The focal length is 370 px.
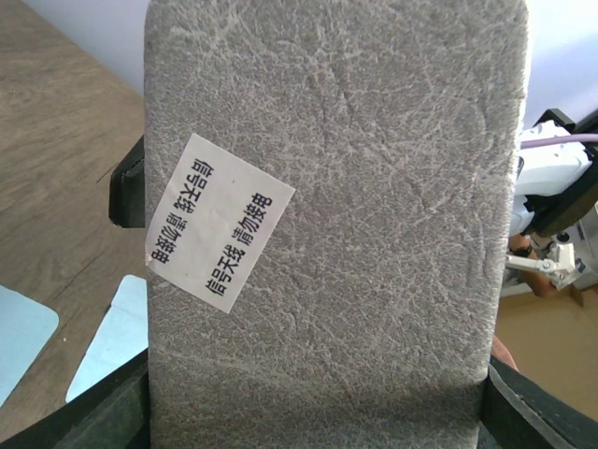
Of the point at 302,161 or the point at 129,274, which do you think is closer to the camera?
the point at 302,161

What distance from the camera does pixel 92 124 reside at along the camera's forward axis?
47.8cm

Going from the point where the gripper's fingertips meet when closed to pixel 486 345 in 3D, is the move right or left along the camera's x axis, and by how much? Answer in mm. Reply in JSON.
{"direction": "right", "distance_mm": 34}

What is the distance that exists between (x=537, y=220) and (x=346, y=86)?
1.423 ft

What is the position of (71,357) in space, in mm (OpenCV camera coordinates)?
(-185, 104, 289)

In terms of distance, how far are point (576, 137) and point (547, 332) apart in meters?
1.703

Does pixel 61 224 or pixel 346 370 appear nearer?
pixel 346 370

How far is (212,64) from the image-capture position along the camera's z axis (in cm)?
6.2

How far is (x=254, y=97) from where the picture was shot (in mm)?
63

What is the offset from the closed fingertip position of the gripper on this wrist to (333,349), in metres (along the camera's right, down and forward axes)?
(0.005, -0.012, -0.027)

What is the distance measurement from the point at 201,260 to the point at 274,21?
0.043m

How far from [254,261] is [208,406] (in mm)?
31

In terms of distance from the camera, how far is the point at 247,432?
2.84 inches

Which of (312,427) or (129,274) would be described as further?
(129,274)

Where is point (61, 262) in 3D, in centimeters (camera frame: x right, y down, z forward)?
(-22.1, 3.2, 33.2)

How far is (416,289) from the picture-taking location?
0.066 m

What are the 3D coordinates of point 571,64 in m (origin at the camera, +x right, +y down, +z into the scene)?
(0.458, -0.279, 0.617)

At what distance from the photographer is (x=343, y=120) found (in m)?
0.062

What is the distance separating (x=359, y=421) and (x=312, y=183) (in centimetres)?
4.6

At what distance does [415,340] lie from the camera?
6.7 centimetres

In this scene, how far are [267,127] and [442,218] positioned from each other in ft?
0.112

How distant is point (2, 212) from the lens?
32.3 centimetres

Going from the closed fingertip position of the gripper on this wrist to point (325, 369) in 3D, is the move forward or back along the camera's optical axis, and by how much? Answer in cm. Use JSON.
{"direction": "back", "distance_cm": 2.6}

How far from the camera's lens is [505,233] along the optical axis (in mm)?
64

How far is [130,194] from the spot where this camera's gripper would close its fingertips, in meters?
0.067
